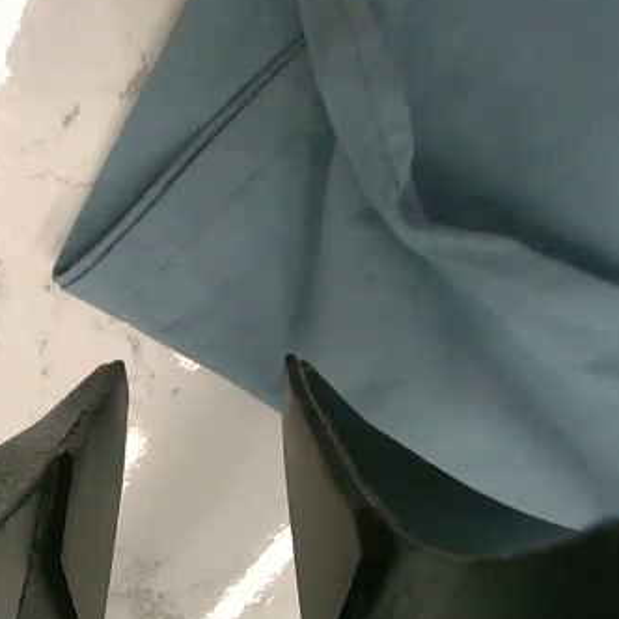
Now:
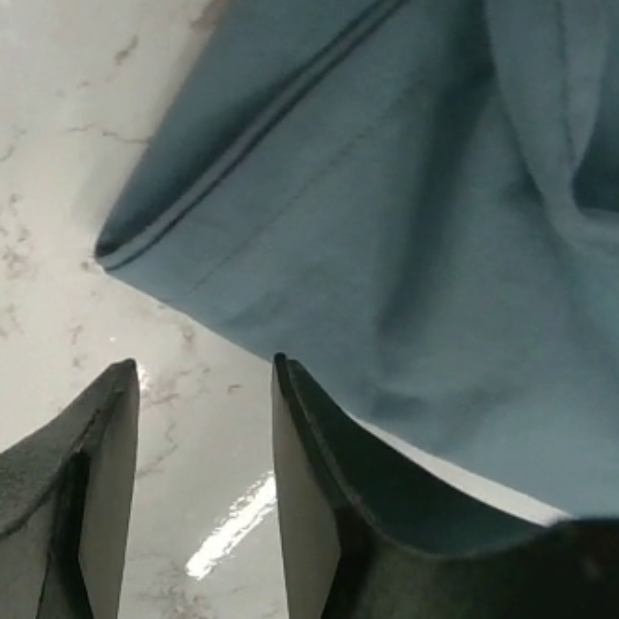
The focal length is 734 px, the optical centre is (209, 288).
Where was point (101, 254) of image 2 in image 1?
[57, 275]
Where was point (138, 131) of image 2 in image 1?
[84, 177]
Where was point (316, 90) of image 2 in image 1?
[217, 141]
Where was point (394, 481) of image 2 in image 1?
on the gripper
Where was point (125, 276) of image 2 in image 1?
[78, 293]
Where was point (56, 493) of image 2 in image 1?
on the gripper
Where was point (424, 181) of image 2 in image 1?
[310, 210]
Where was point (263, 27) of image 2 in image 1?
[173, 95]
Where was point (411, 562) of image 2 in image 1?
on the gripper
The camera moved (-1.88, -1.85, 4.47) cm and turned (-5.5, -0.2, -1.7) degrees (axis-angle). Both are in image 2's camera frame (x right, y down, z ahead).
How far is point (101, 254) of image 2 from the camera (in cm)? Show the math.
Same point in image 1: (57, 275)
Lens distortion: small
With the camera's turn undone = (57, 275) rotated by (5.5, 0.2, 1.7) degrees = (60, 200)
Shift in y = 200 - 254 = -54 px
Pixels from centre = 200 - 288 = -88 px
Depth = (focal length × move down - pixels from centre × move ahead) / shift = (734 × (-1.85) - (-88) × 4.47) / (-54) = (-1357.9 - (-393.36)) / (-54) = -964.54 / (-54) = 17.9 cm
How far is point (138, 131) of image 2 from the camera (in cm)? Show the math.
Same point in image 1: (84, 177)
Lens distortion: small
With the camera's turn undone = (84, 177) rotated by (5.5, 0.2, 1.7) degrees = (89, 100)
Shift in x = 89 - 138 = -49 px
Pixels from centre = 89 - 209 = -120 px
Depth = (focal length × move right - pixels from centre × move ahead) / shift = (734 × (-1.88) - (-120) × 4.47) / (-49) = (-1379.92 - (-536.4)) / (-49) = -843.52 / (-49) = 17.2 cm
